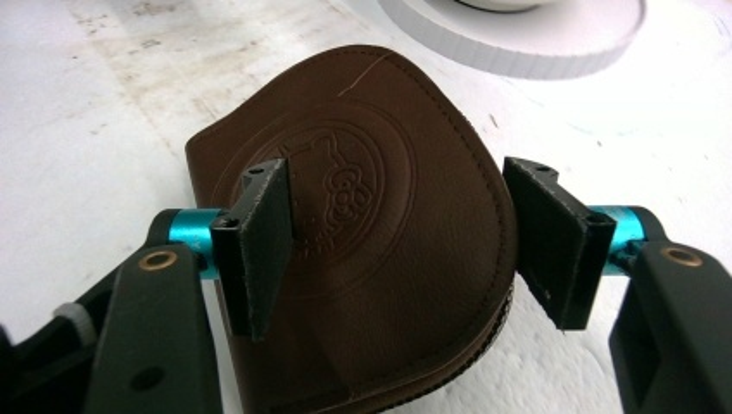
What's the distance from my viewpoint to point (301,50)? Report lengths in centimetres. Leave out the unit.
19.2
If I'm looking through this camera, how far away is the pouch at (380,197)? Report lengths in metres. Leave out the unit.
0.084
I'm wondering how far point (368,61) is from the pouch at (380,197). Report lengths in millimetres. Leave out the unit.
45
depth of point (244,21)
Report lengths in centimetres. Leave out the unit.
20.2
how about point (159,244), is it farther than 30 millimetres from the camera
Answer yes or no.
yes
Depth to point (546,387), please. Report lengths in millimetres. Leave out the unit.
115
